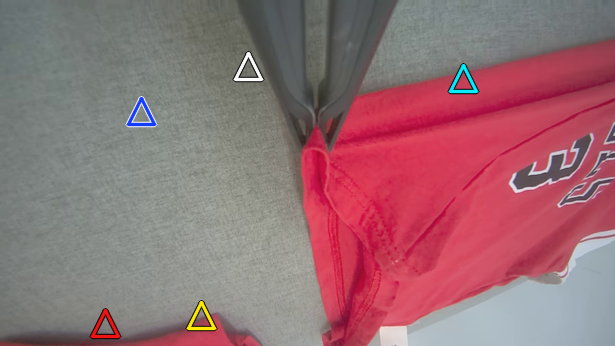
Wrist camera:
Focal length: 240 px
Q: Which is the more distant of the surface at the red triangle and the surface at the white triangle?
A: Out of the surface at the red triangle and the surface at the white triangle, the one further from the camera is the surface at the red triangle.
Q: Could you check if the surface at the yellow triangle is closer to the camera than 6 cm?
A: no
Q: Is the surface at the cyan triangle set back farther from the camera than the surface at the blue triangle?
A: yes
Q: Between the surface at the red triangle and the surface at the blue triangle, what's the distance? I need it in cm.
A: A string stretched from the surface at the red triangle to the surface at the blue triangle would measure 13.2 cm.
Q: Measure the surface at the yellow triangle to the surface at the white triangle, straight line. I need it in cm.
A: The direct distance between the surface at the yellow triangle and the surface at the white triangle works out to 15.2 cm.
